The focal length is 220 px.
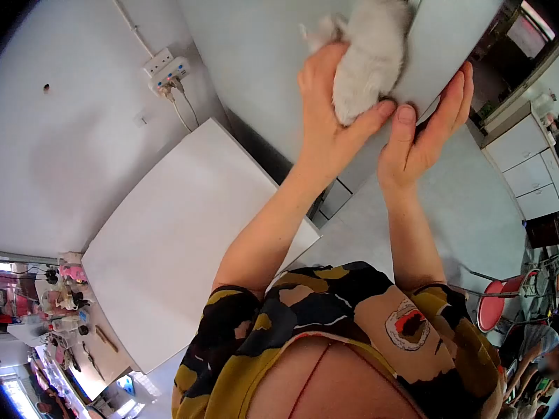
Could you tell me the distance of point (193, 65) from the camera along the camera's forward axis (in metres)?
0.489

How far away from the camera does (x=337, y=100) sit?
167 mm

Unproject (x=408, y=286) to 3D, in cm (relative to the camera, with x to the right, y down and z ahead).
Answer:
(20.6, 12.2, 28.4)

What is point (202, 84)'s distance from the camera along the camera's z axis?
0.585 metres

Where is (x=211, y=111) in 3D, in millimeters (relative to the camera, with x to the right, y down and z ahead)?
(-247, -356, 694)

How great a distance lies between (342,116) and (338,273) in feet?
1.036

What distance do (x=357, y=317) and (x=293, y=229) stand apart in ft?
0.451

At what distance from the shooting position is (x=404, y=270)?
28.6 centimetres

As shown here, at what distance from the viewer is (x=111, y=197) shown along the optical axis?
57.0 cm

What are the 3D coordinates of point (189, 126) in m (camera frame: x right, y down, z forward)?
(-0.320, -0.297, 0.675)

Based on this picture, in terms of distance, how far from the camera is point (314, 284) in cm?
37.9

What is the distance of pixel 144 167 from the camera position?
2.209 feet

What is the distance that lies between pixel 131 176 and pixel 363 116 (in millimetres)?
743

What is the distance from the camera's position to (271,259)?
0.294 m

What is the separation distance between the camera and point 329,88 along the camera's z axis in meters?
0.162
